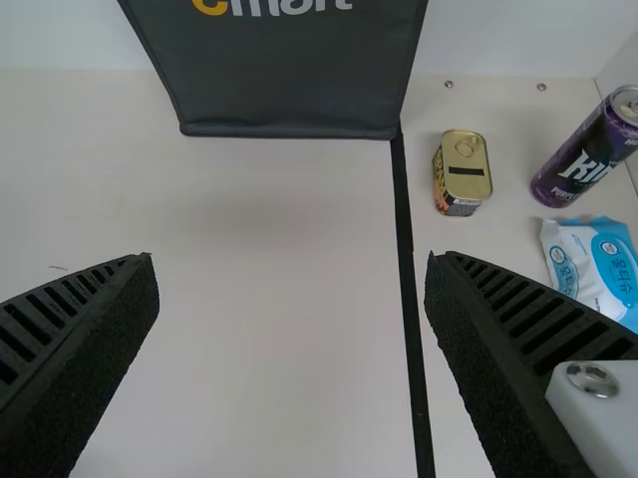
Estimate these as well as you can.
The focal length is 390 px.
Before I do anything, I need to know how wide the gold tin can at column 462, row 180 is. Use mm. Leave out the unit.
64

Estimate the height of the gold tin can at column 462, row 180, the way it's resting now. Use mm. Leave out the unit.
48

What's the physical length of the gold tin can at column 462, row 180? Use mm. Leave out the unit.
108

